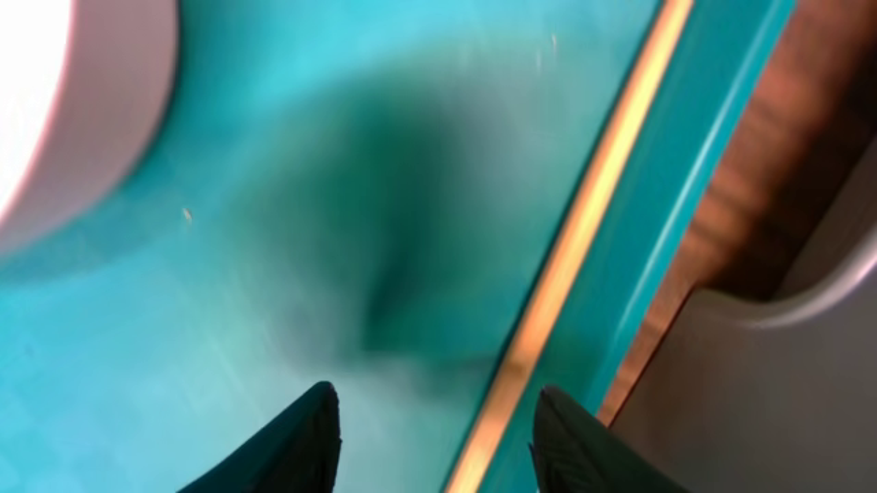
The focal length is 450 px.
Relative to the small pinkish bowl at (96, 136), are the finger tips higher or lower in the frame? Lower
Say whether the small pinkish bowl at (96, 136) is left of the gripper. Yes
